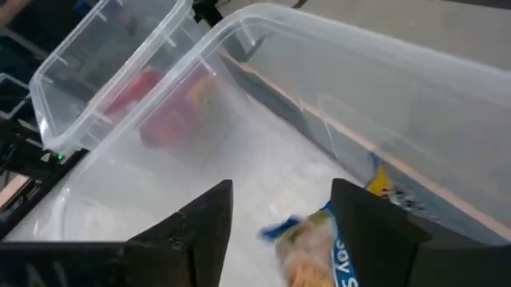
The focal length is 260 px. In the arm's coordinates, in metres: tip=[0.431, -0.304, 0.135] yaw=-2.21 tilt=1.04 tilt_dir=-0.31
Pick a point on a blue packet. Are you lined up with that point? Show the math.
Blue packet: pixel (320, 244)
Where the gripper would land if lowered straight down: (353, 252)
Error right in the picture ~ -0.016 m
Error up in the picture ~ 0.002 m
Picture right, in the arm's axes = (cos(yaw), sin(yaw)) = (cos(-2.21), sin(-2.21)) = (-0.597, -0.803)
Picture up, in the arm's axes = (-sin(yaw), cos(yaw)) = (0.803, -0.597)
Move = error right * picture right + error up * picture up = -0.016 * (-0.597, -0.803) + 0.002 * (0.803, -0.597) = (0.011, 0.012) m
Target = tip + move = (0.431, -0.304) + (0.011, 0.012) = (0.442, -0.292) m
Distance to move = sqrt(0.011**2 + 0.012**2) = 0.016 m
Lined up (within 0.02 m)? 0.016 < 0.02, so yes
